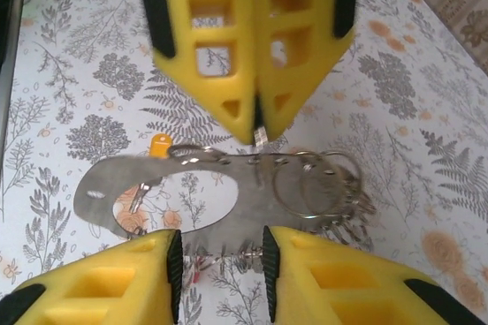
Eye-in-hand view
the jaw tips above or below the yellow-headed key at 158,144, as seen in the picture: below
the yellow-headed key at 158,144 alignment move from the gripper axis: left by 6.4 centimetres, then down by 11.6 centimetres
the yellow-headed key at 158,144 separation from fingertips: 28.6 centimetres
